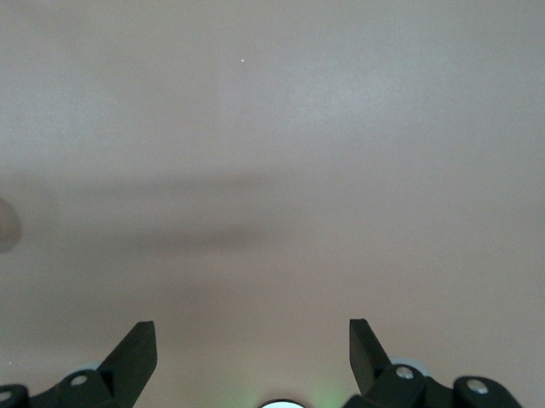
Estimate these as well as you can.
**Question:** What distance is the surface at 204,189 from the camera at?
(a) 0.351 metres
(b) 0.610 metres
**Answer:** (b)

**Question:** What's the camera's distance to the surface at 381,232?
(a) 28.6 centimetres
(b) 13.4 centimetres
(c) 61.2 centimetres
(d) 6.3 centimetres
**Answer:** (c)

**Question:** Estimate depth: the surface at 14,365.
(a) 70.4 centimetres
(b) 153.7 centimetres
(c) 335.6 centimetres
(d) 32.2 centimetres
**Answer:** (a)

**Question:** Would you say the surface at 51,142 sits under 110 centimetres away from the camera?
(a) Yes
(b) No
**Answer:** (a)

